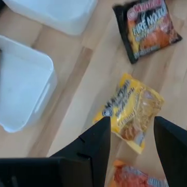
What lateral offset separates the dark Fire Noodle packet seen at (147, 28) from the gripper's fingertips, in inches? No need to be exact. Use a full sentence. To be in line with the dark Fire Noodle packet seen at (147, 28), the fingertips should slide 2 inches to the right.
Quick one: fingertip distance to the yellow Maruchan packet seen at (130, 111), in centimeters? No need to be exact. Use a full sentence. The separation between the fingertips and the yellow Maruchan packet seen at (130, 111) measures 23 centimeters.
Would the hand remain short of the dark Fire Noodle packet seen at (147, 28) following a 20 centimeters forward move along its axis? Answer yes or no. Yes.
